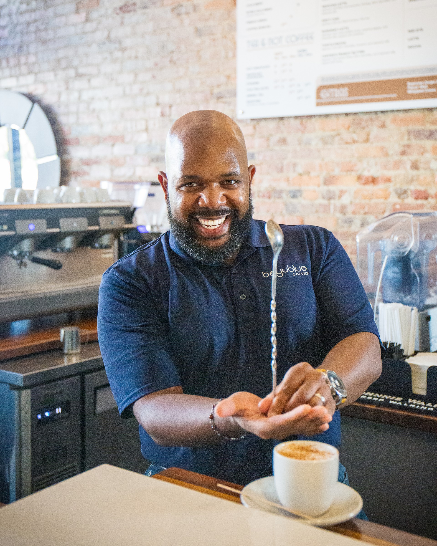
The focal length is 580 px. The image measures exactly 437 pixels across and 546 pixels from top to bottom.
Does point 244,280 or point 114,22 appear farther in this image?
point 114,22

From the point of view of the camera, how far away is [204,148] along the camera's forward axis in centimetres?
132

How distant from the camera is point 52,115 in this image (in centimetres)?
376

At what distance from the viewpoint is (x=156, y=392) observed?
3.87 feet

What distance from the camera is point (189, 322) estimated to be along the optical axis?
1.30 meters

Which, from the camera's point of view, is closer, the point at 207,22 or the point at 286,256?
the point at 286,256

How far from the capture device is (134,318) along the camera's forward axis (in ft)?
4.17

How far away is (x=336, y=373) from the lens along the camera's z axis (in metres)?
1.16

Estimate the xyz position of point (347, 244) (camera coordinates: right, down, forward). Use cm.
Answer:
(61, -13, 272)

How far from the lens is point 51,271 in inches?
95.7

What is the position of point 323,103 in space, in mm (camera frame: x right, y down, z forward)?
(494, -800, 2729)

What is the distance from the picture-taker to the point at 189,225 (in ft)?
4.51

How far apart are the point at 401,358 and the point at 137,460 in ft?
3.95

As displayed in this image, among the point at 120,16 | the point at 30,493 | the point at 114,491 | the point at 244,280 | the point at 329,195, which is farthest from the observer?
the point at 120,16

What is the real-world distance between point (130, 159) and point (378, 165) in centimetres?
152

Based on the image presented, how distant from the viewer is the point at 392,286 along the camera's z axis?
2084mm

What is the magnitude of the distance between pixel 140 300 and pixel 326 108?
70.3 inches

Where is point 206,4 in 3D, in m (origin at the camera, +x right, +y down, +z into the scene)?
(-0.06, -1.42, 3.07)

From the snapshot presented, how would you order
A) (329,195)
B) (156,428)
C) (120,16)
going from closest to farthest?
1. (156,428)
2. (329,195)
3. (120,16)

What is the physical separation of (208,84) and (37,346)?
1.71 m

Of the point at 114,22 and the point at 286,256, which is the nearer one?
the point at 286,256

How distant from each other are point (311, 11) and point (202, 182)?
5.73 feet

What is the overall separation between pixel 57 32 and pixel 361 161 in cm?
221
